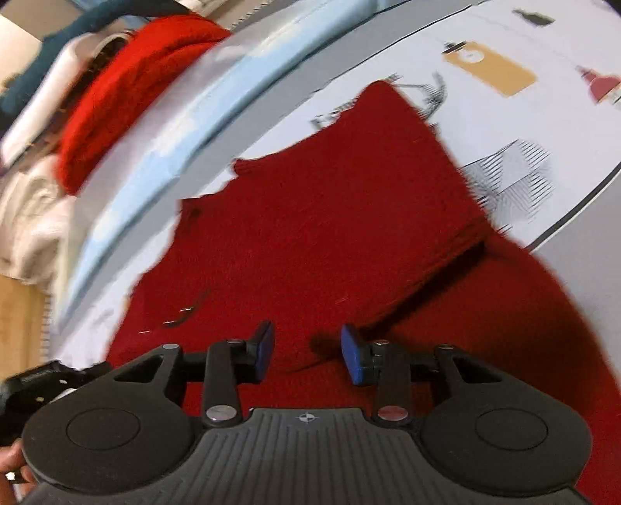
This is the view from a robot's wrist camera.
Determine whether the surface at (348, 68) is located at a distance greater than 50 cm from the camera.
no
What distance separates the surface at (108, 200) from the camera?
Its depth is about 60.4 cm.
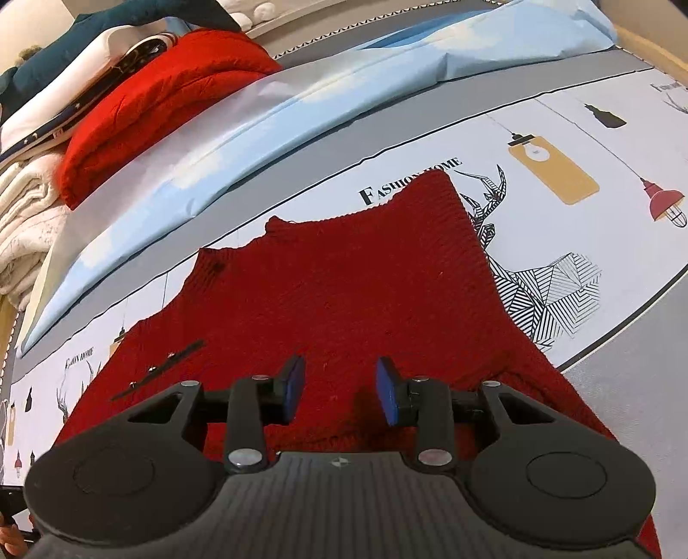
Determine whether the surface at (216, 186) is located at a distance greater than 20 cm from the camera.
yes
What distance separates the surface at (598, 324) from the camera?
Its depth is about 19.3 cm.
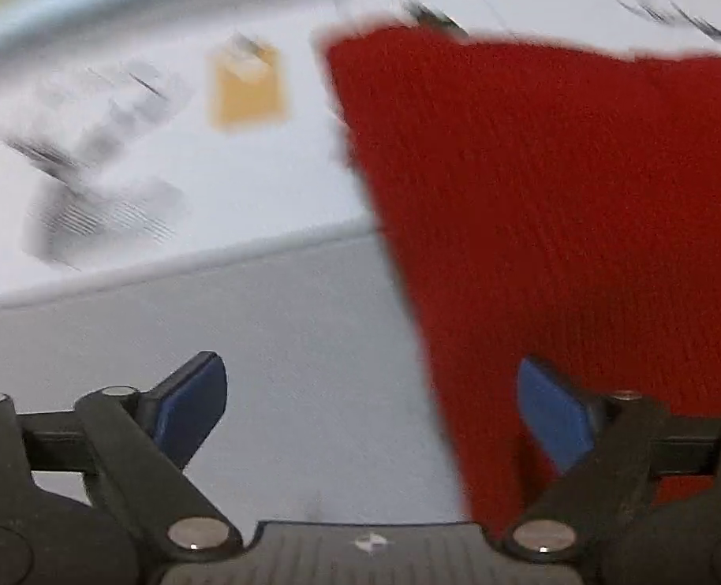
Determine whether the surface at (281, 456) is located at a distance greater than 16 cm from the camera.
yes
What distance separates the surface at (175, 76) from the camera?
Its depth is about 49.1 cm.
